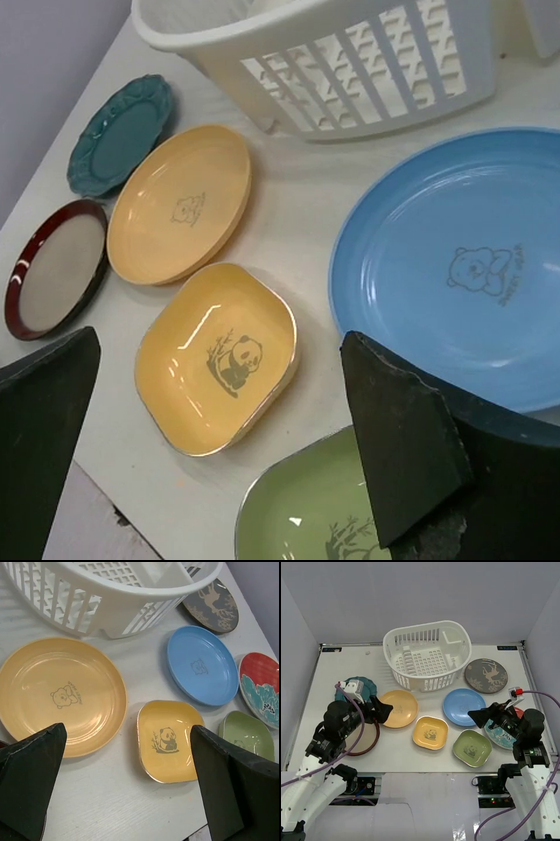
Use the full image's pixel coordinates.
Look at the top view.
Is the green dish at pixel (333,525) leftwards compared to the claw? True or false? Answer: false
